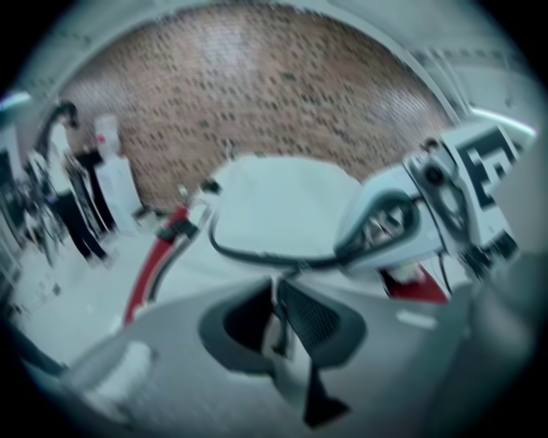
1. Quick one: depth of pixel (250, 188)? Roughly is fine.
Roughly 24 centimeters
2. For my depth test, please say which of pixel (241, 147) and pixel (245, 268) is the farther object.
Pixel (241, 147)
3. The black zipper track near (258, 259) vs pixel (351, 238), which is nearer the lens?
Pixel (351, 238)
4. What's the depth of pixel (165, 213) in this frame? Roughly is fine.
Roughly 134 centimeters
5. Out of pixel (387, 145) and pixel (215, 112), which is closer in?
Pixel (215, 112)
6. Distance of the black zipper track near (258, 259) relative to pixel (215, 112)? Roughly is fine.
Roughly 135 centimeters
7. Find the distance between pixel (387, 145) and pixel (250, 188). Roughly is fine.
Roughly 198 centimeters
